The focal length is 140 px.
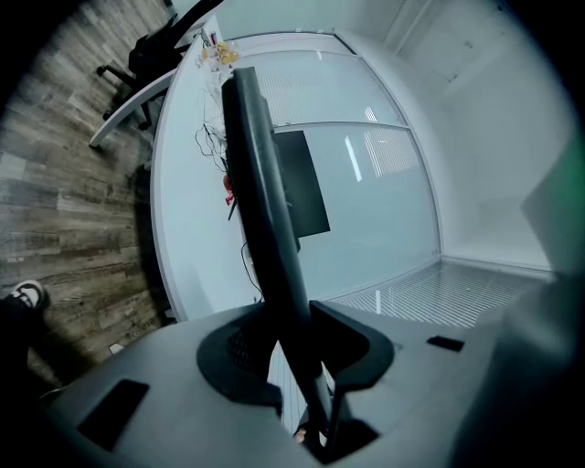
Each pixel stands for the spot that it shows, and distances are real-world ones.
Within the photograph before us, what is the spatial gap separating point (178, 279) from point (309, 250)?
0.735 meters

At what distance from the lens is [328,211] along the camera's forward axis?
0.889 meters

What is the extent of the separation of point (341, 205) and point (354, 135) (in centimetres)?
60.2

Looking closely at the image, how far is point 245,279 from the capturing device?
2.126 feet

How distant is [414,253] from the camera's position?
0.933m

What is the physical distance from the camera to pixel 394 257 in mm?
920

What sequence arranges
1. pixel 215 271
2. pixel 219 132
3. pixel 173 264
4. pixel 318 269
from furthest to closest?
pixel 318 269 > pixel 219 132 > pixel 215 271 > pixel 173 264

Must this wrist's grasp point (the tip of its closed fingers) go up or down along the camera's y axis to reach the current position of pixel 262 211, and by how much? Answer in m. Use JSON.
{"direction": "up", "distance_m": 0.064}

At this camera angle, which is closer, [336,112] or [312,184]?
[312,184]

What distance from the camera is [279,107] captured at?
86.0 cm

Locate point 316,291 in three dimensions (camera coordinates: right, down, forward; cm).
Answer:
(16.5, 39.0, 88.7)

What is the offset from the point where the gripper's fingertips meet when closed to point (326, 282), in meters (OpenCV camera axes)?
(0.225, 0.281, 0.780)

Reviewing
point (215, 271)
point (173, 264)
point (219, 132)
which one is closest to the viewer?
point (173, 264)

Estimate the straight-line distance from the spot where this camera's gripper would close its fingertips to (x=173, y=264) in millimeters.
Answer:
287

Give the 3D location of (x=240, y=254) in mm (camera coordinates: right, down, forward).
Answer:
(-258, 106, 665)

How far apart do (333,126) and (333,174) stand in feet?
1.390

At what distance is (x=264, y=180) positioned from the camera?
6.6 cm

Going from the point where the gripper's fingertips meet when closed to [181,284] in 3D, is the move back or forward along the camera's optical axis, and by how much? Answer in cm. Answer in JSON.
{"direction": "forward", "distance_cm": 13.3}

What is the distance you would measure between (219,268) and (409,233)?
4.300ft

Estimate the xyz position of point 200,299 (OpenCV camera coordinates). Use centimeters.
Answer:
(-23.2, 16.7, 29.3)

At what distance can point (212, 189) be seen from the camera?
49.0 centimetres

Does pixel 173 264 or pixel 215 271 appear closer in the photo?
pixel 173 264

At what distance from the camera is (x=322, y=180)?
88.7 centimetres

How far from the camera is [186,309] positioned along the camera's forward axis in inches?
9.18

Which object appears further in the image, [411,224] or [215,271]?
[411,224]

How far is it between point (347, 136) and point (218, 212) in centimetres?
106.2

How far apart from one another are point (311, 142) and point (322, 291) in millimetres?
1055
